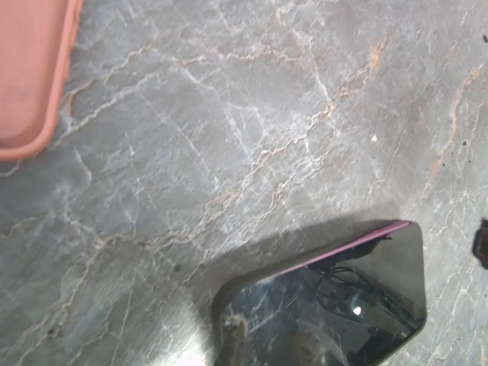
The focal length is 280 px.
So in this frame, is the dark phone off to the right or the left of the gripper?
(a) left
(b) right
(b) right
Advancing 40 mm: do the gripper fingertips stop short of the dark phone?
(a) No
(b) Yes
(b) Yes
